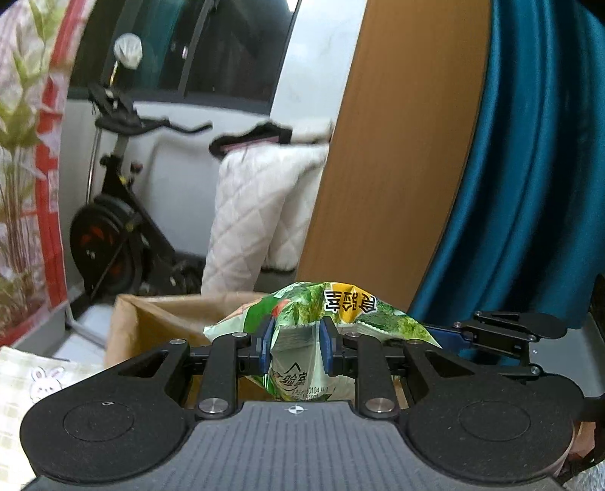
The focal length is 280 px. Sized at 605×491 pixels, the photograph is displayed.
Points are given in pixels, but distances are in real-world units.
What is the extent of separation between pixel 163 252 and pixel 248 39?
111.5cm

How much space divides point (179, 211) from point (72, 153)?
691 millimetres

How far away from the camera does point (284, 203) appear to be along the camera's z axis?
79.1 centimetres

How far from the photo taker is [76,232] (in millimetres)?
1035

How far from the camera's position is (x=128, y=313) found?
0.26 m

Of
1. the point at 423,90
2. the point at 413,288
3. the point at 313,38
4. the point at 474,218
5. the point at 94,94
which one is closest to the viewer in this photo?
the point at 423,90

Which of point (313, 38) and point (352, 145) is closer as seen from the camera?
point (352, 145)

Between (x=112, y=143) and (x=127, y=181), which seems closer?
(x=127, y=181)

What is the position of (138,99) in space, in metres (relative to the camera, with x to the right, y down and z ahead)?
(-0.878, -0.851, 1.171)

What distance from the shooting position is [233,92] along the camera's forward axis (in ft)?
3.93

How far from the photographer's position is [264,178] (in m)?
0.74

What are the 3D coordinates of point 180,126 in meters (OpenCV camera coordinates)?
(-0.540, -0.589, 1.094)

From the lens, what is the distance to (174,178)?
4.053 ft

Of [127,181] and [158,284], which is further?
[158,284]

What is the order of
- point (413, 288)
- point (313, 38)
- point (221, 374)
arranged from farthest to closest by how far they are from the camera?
1. point (313, 38)
2. point (413, 288)
3. point (221, 374)

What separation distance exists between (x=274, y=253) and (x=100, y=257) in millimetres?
849

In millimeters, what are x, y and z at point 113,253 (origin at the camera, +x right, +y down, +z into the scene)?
(-811, -15, 1034)

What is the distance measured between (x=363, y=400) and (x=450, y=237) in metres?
0.62

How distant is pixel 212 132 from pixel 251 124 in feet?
0.60

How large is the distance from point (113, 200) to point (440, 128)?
3.863ft

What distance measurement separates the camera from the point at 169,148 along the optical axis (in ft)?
3.90

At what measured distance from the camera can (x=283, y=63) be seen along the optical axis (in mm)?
1024

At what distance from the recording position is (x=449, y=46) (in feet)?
1.45
